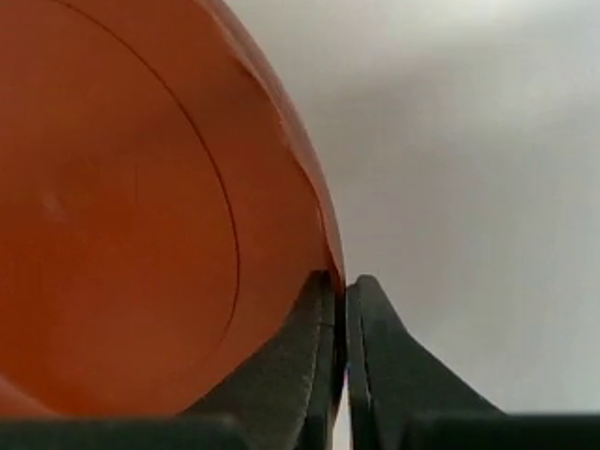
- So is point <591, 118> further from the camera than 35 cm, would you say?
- no
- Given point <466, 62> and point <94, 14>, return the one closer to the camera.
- Point <94, 14>, it seems.
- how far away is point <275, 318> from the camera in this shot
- 16.1 cm.
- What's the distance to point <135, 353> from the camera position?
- It's about 18.8 cm away.
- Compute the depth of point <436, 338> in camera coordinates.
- Looks like 27.5 cm.
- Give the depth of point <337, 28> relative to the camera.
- Approximately 27.6 cm.
